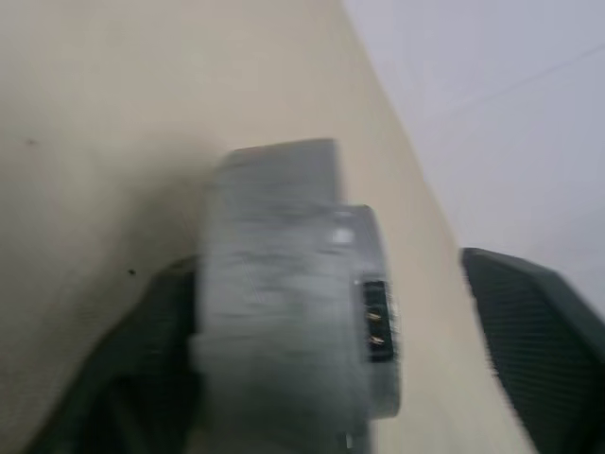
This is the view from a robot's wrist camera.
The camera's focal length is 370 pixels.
How far is the surface at <245, 241> to the housing at <285, 285>? I need it in mm. Format: JSON
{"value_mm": 11}
What is the direct line distance between the surface at <274, 164> and the surface at <240, 400>? I need it in mm. Format: JSON
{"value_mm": 47}
The housing at <285, 285> — depth? I need it in mm. Format: JSON
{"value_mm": 64}
the depth at the surface at <212, 288>? I need it in mm. Format: JSON
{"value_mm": 65}
Give me the range from the camera to the surface at <344, 265>. I need it in mm. Format: JSON
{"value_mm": 66}
What distance separates the surface at <274, 164> from the camera? I need it in mm. Format: JSON
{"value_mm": 80}
The surface at <77, 235> — depth? I need it in mm. Format: JSON
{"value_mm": 90}
Find the depth of the surface at <240, 400>. I need it in mm. Format: JSON
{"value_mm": 61}
